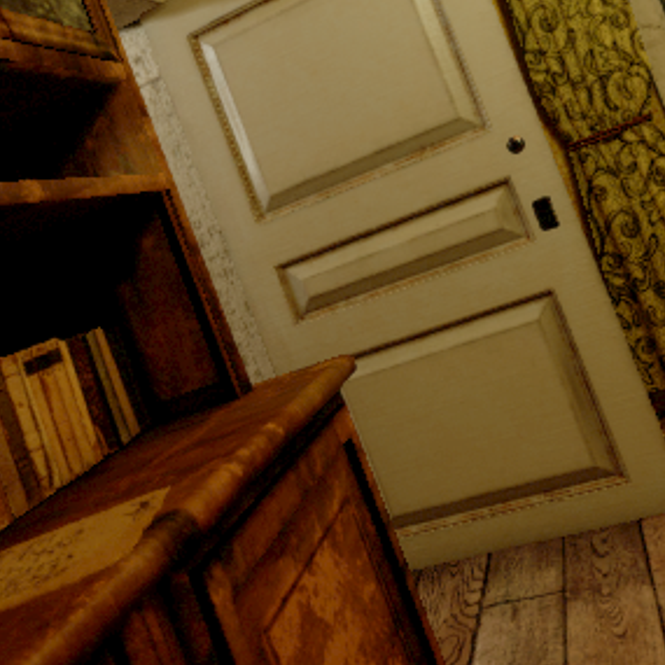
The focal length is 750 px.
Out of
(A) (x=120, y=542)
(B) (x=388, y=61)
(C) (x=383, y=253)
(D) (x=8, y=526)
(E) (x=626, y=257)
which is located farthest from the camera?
(E) (x=626, y=257)

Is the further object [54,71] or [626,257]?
[626,257]

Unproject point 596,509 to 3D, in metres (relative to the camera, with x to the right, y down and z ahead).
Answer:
(0.81, 0.52, 2.41)

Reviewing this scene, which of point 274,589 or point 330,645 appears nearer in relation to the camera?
point 274,589

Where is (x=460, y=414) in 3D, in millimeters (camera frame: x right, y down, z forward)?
(410, 238, 2457)

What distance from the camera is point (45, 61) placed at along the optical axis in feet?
3.34

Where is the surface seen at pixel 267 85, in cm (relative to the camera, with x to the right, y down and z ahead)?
(-22, -83, 238)

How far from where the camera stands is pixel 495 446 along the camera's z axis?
245cm

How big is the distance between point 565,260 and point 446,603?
1097 mm

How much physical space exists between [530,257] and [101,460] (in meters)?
1.51

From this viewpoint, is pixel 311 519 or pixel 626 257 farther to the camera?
pixel 626 257

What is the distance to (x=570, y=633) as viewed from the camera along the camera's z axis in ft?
6.70

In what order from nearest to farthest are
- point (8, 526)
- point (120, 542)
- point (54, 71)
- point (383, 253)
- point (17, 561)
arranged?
point (120, 542) → point (17, 561) → point (8, 526) → point (54, 71) → point (383, 253)

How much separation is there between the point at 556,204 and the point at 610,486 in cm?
88

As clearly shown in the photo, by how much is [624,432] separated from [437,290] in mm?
695

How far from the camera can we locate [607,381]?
2.30 meters

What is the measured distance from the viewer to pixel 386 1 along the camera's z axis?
2.21 metres

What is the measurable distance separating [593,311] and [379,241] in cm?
69

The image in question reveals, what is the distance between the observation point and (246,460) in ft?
2.89

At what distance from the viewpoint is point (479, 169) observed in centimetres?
226

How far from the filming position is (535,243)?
226 centimetres

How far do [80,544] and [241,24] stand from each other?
2.03 m

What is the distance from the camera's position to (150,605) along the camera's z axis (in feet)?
2.35
